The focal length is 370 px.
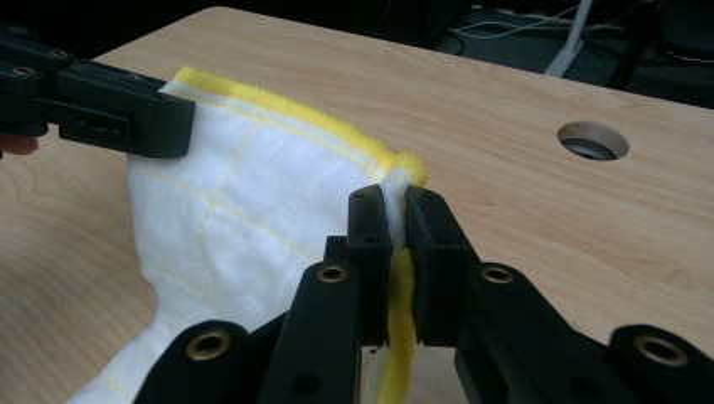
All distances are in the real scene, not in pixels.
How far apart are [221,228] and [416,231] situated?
6.3 cm

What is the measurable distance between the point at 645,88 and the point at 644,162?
4.916 ft

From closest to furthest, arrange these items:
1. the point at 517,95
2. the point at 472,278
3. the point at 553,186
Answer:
the point at 472,278 → the point at 553,186 → the point at 517,95

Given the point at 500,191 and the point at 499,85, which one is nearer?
the point at 500,191

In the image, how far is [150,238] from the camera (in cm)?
14.0

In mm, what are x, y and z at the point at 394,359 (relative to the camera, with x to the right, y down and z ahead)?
(9, 37, 87)

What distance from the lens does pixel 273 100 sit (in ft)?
0.382

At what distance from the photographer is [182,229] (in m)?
0.125

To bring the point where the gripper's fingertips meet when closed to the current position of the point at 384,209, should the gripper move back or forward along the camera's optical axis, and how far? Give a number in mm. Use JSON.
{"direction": "back", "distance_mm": 26}

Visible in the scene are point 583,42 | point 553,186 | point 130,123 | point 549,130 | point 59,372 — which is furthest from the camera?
point 583,42

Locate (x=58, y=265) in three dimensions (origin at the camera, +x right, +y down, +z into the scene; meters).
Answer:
(-0.197, 0.042, 0.239)

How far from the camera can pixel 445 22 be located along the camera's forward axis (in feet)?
6.074

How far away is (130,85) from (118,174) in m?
0.209

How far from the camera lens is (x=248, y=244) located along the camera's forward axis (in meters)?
0.107

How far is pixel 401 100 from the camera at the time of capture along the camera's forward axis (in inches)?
13.55

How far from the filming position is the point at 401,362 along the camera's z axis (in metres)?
0.087

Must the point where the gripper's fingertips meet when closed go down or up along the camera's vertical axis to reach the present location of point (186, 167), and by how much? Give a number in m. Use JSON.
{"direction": "up", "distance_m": 0.018}

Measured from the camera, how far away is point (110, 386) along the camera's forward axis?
17.4 cm

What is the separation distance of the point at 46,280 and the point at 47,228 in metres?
0.052

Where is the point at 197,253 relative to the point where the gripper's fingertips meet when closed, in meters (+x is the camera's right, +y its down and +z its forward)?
(-0.063, 0.011, 0.013)

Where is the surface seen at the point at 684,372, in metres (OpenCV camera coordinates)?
(0.044, 0.023, 0.049)

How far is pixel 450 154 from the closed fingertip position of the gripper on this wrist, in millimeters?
190

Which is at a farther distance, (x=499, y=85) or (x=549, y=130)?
(x=499, y=85)

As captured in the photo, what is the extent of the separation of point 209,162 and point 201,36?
1.503 ft

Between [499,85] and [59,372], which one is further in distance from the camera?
[499,85]

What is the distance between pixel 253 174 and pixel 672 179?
0.937 feet

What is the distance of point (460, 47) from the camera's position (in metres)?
1.741
